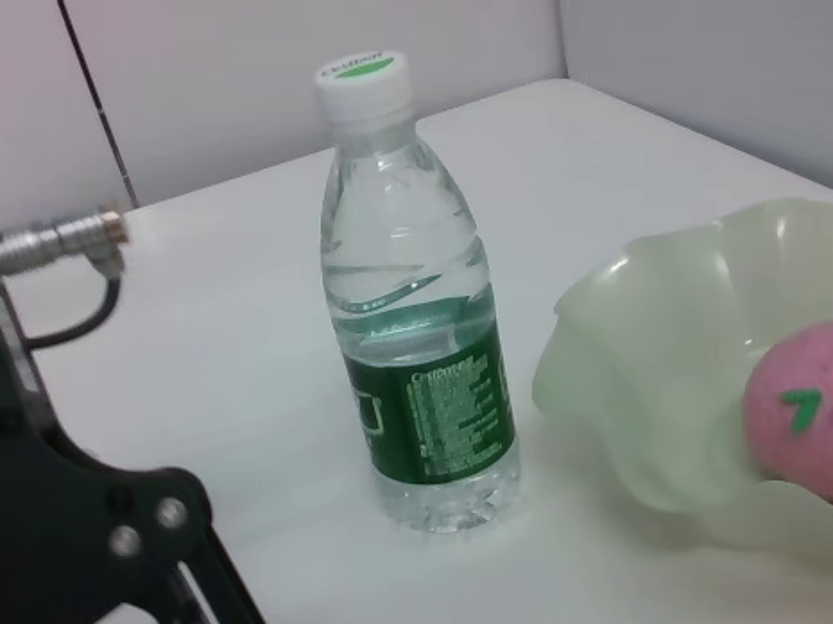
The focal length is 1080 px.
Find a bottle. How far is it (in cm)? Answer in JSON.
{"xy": [418, 357], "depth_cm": 37.8}
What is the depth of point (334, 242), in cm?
37.2
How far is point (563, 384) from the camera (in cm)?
40.9
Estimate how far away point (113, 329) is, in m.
0.64
